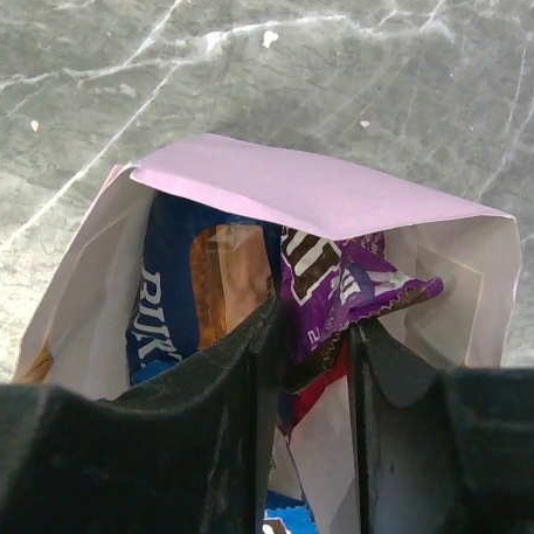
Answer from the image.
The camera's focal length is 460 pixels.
Query: How much reach is still needed along the approach axis to get level with the blue packet located at <210, 259>, in inches?
Result: approx. 0.6 in
Query: Sideways move to line up with the purple packet located at <340, 283>, please. Report lengths in inches.
Result: 0.2 in right
Query: Check whether the end effector's approach axis comes within 0.8 in of the blue packet located at <210, 259>.
Result: no
